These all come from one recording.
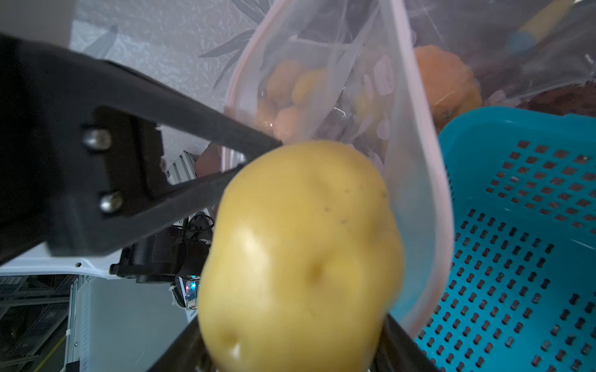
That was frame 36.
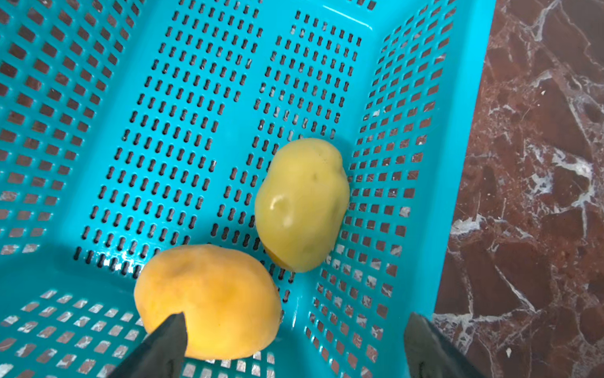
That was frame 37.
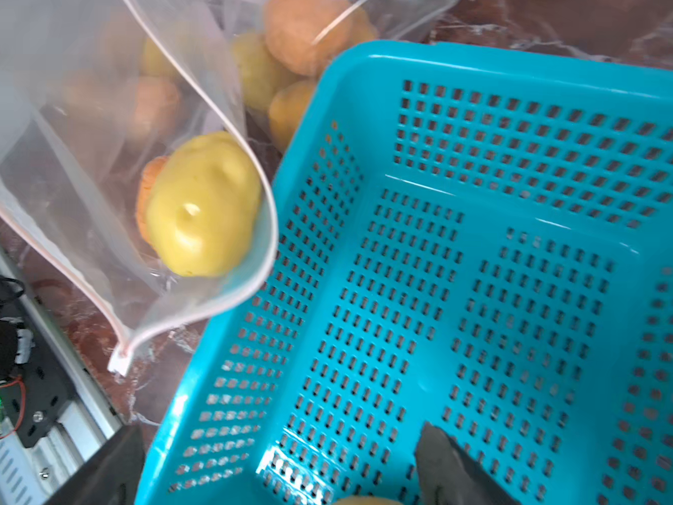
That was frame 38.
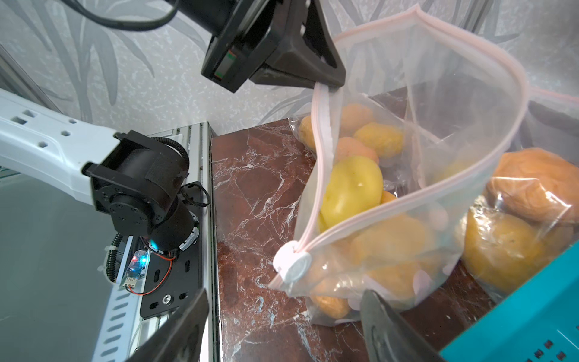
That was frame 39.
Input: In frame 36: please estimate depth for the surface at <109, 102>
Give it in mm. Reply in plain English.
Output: Looks like 67 mm.
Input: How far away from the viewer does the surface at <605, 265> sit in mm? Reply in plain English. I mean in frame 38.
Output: Around 281 mm.
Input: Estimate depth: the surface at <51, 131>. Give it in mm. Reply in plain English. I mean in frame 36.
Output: The surface at <51, 131> sits about 63 mm away.
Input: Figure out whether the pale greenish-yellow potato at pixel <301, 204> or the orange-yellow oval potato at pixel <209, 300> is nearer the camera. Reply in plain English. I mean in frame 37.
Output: I'd say the orange-yellow oval potato.
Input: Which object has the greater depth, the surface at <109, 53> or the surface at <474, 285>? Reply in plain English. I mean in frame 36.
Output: My answer is the surface at <109, 53>.
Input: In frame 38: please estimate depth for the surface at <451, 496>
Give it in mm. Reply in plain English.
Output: That's 84 mm.
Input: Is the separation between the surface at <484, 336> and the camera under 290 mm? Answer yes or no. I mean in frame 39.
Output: Yes
